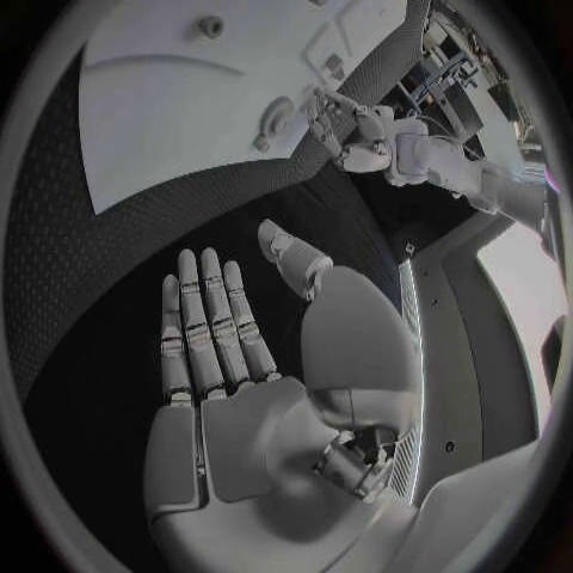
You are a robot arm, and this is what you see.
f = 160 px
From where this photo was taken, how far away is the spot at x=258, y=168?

30.8 cm

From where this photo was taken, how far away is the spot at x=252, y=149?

23.0 cm

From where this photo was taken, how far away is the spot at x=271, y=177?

39.0 cm

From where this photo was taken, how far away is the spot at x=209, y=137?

14.8 cm

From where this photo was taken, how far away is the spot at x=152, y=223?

17.3 cm

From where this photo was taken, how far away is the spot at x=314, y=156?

50.2 cm

